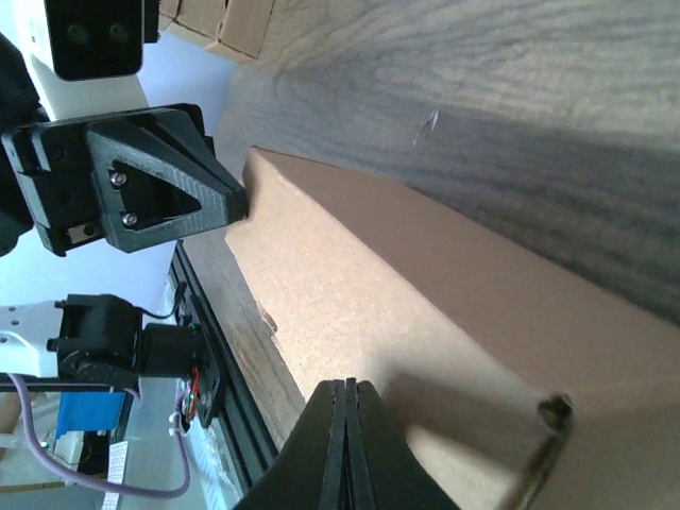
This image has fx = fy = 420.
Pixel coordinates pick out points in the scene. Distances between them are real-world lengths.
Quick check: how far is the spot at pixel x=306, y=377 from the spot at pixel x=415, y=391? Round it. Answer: 0.05 m.
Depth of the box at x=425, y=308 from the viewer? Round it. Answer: 0.09 m.
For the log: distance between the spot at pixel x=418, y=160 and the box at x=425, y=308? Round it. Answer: 0.17 m.
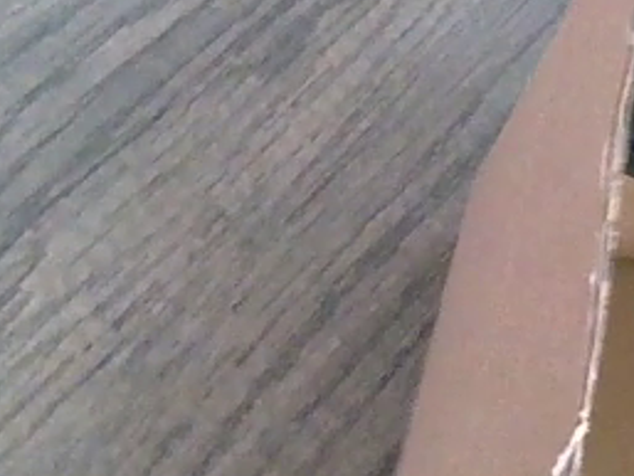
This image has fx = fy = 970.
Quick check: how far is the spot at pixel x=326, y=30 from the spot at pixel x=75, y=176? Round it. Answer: 0.07 m.
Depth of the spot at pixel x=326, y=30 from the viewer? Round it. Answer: 0.27 m.
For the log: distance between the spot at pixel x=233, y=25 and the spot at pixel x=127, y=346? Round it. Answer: 0.09 m.
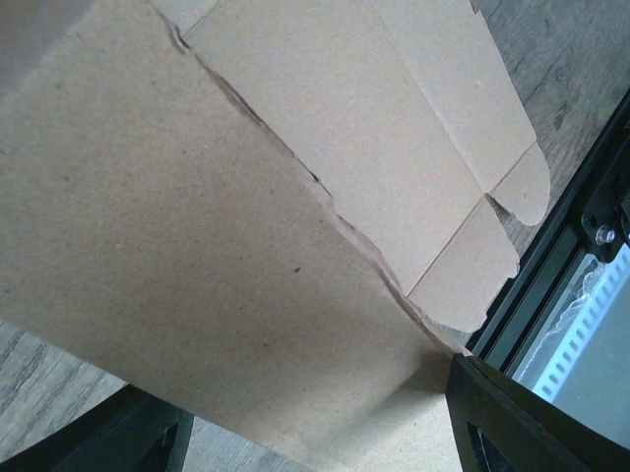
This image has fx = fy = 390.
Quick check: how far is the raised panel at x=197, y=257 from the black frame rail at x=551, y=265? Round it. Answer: 0.29 m.
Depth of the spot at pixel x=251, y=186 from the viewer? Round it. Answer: 0.07 m.
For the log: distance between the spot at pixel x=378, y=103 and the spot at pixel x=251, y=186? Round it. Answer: 0.14 m.
